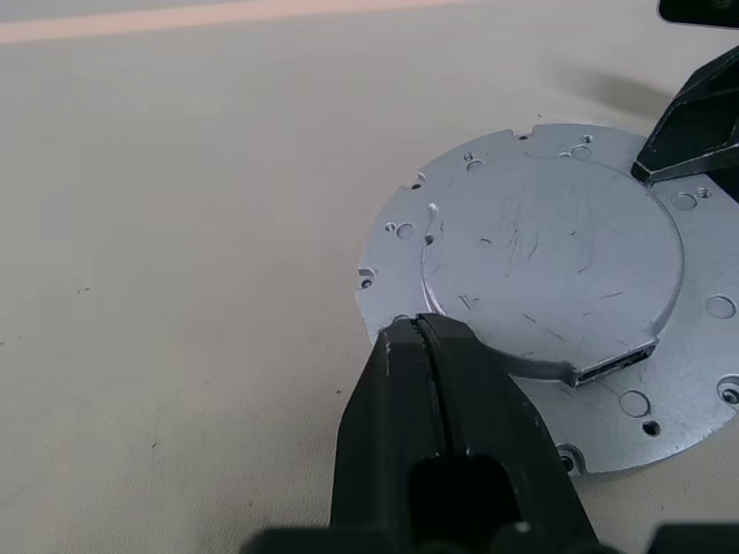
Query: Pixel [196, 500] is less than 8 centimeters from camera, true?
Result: No
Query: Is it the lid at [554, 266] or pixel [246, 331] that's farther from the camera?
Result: pixel [246, 331]
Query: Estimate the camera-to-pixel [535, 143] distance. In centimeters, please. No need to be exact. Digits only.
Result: 14
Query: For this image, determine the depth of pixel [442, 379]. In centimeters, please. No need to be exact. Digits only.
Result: 7
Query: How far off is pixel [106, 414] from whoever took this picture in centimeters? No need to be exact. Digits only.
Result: 13
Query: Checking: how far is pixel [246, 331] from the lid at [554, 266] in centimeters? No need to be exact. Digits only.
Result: 9
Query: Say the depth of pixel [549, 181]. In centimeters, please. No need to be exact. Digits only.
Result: 12
